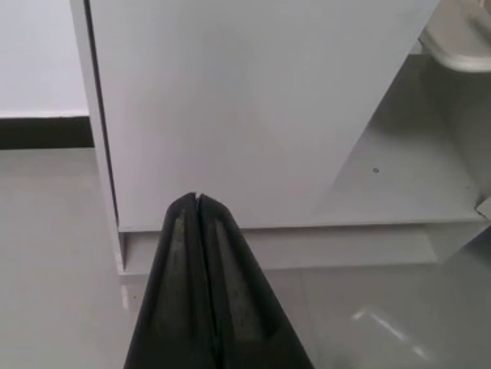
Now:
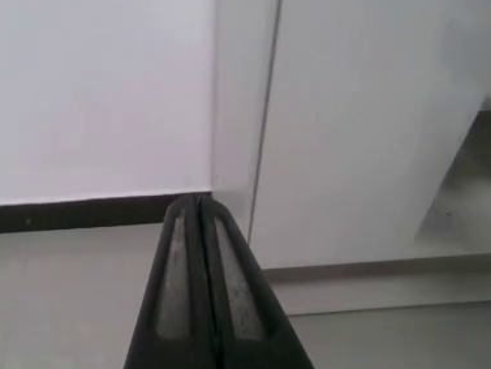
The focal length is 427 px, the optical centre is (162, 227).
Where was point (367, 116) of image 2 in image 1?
[234, 61]
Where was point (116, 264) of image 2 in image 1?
out of view
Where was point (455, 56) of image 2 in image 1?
out of view
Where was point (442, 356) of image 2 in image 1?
[337, 327]
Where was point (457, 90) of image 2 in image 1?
[363, 30]
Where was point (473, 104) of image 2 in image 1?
[386, 52]
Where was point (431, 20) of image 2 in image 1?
out of view
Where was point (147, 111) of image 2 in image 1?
[16, 13]
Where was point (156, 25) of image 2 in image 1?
out of view
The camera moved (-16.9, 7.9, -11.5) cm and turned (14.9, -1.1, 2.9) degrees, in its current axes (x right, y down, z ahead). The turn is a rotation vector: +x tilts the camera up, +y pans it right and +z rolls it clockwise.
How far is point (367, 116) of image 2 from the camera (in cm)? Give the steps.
In image 1: (234, 61)
Lens distortion: small
With the camera's turn undone = (234, 61) rotated by (-14.9, 1.1, -2.9) degrees = (232, 176)
Parallax in x = 232 - 367 = -135 px
Pixels from centre = 232 - 162 = 70 px
Depth = (focal length * move right - pixels from centre * move ahead) / parallax = (427 * (-16.9) - 70 * (-11.5)) / (-135) = (-7216.3 - (-805)) / (-135) = -6411.3 / (-135) = 47.5 cm
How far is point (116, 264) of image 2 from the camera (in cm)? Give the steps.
In image 1: out of view, so can't triangulate
Estimated depth ≈ 82.1 cm
